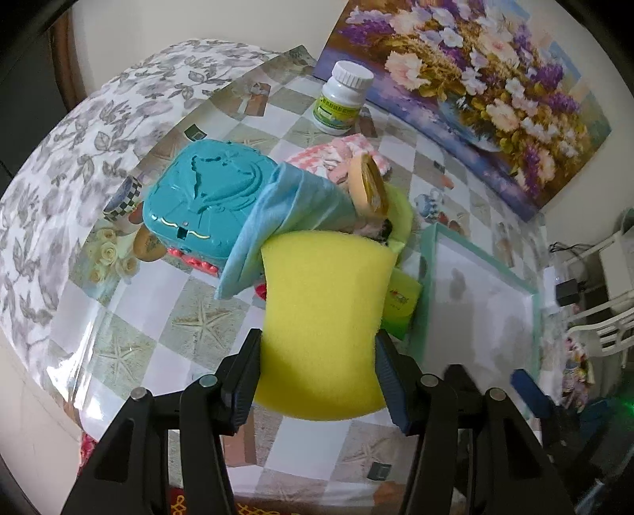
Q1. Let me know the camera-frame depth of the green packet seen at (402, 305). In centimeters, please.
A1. 21.9 centimeters.

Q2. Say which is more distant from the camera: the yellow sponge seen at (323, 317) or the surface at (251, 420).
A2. The surface at (251, 420).

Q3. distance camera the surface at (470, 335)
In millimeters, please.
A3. 261 millimeters.

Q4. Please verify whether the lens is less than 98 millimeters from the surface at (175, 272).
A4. Nope.

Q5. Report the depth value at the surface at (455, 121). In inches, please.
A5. 13.4 inches.

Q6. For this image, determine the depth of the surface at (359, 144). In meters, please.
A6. 0.289 meters.

